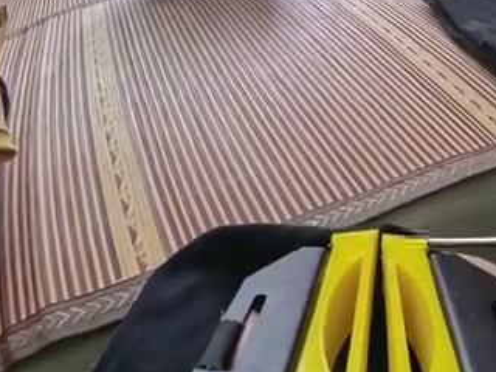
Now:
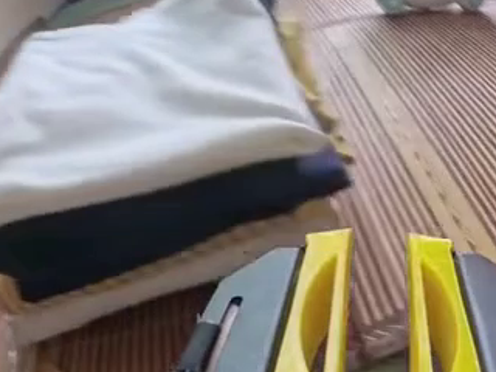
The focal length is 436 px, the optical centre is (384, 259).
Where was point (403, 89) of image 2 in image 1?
[127, 66]
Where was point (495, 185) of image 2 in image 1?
[179, 161]
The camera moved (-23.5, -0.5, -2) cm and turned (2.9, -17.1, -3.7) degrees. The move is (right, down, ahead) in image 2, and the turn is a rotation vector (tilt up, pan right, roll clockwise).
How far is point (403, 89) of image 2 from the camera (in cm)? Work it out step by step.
In image 1: (127, 66)
Lens distortion: too large to triangulate
Depth by eye ≈ 72.6 cm
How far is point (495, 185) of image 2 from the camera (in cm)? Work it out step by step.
In image 1: (179, 161)
Lens distortion: too large to triangulate
Depth by eye ≈ 56.7 cm
